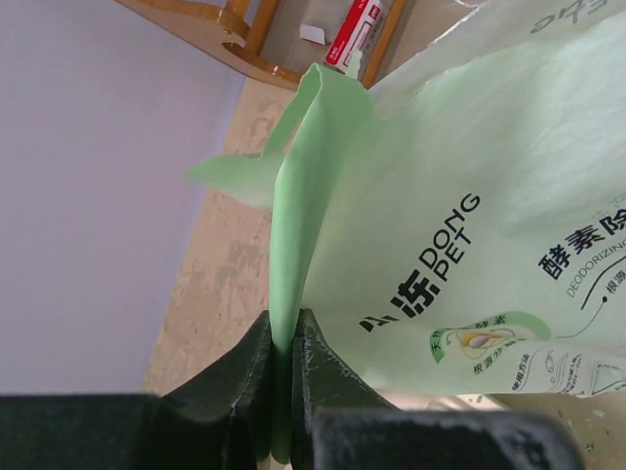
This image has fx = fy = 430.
<question>From the camera's point of view, is the point at (382, 272) more than 7 centimetres away?</question>
<answer>yes</answer>
<question>Say whether the point at (616, 135) is located less than 30 centimetres from the camera that shot this.</question>
<answer>yes</answer>
<question>Estimate the distance from the camera to the point at (395, 107).</question>
<answer>roughly 13.0 centimetres</answer>
<question>Based on this photo, what's the distance between the point at (616, 135) and the point at (395, 107)?</question>
<answer>roughly 7.0 centimetres</answer>
<question>Using depth, how far is the point at (382, 272) from the point at (141, 1)?</question>
<answer>roughly 33.2 centimetres</answer>
